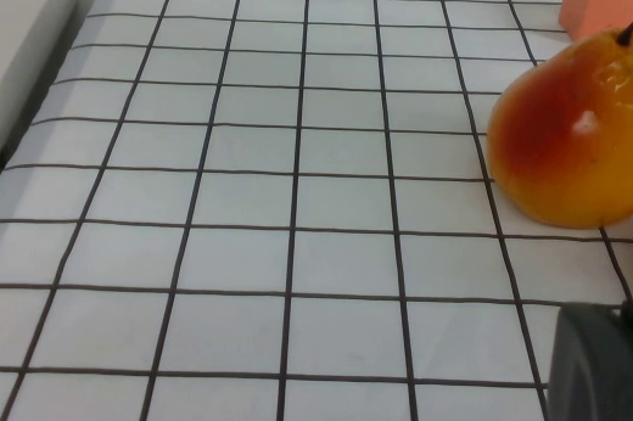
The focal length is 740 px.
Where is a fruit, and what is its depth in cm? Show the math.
Position in the image: (581, 141)
Endpoints: (581, 40), (581, 228)
Span in the image = 228 - 40 = 188 px
Actual span ~ 10.0 cm
Depth = focal length * actual span / span in the image = 740 * 10.0 / 188 = 39.4 cm
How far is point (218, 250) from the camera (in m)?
0.39
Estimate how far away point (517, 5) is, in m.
0.61
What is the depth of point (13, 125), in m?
0.50
